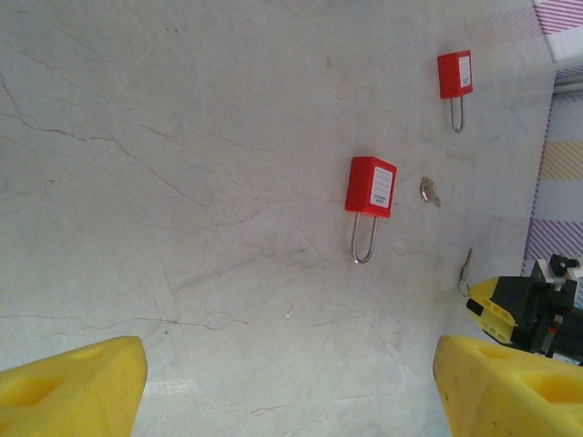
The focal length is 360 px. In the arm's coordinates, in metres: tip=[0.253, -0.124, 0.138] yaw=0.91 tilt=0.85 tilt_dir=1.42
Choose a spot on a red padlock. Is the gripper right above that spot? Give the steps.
Red padlock: at (371, 184)
Spot straight below the gripper: (119, 278)
Error right in the image ≈ 0.185 m
Error up in the image ≈ 0.047 m
Image right, in the arm's axes = (cos(yaw), sin(yaw)) = (cos(0.91), sin(0.91)) = (0.614, 0.790)
Image up, in the arm's axes = (-sin(yaw), cos(yaw)) = (-0.790, 0.614)
Move = error right × image right + error up × image up = 0.185 × (0.614, 0.790) + 0.047 × (-0.790, 0.614) = (0.076, 0.175) m
Target = tip + move = (0.253, -0.124) + (0.076, 0.175) = (0.329, 0.051) m
Length of the move = √(0.076² + 0.175²) = 0.191 m
Lined up (within 0.02 m)? 0.191 ≥ 0.02, so no
